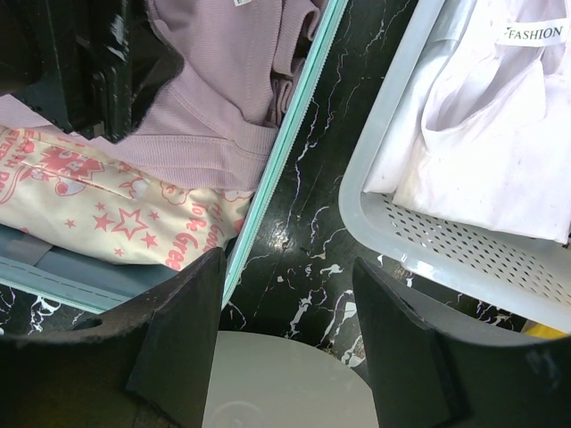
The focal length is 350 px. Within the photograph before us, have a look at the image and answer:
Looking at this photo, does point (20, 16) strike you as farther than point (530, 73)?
No

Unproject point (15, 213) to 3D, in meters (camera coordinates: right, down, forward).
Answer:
(-0.208, -0.003, 0.263)

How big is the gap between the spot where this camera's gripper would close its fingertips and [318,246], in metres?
0.202

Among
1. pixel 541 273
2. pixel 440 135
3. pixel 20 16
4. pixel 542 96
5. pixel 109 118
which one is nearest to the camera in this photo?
pixel 20 16

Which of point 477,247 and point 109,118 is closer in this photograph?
point 109,118

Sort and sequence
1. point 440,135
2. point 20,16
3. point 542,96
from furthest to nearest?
point 542,96 → point 440,135 → point 20,16

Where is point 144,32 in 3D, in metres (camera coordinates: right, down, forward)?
(-0.067, -0.086, 0.160)

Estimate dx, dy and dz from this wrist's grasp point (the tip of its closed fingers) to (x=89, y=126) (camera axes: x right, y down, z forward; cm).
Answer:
(-9.8, -6.5, 2.4)

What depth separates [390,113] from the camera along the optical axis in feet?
0.716

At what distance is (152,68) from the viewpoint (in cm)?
18.4

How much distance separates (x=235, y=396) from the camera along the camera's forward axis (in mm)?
261

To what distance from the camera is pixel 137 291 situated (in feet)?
0.837

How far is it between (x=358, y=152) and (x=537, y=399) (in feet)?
0.631

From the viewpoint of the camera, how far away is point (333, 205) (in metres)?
0.338

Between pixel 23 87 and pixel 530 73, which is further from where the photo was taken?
pixel 530 73

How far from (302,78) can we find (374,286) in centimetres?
13.7

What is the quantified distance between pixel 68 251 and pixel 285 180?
0.625 ft

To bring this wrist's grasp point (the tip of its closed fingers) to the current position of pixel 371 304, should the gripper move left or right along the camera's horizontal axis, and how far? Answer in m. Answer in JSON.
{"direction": "right", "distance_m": 0.029}

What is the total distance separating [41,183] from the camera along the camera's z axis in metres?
0.270

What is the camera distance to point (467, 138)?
26.2 cm

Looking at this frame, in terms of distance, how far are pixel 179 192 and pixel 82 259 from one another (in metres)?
0.089

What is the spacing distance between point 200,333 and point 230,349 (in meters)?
0.223

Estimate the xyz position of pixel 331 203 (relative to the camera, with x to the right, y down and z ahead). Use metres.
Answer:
(0.041, -0.014, 0.338)

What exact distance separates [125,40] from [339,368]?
0.977 feet

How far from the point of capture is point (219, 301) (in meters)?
0.140

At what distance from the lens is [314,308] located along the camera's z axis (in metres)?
0.364

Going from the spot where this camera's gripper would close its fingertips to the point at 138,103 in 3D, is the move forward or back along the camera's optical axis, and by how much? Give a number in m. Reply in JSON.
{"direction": "forward", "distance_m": 0.030}
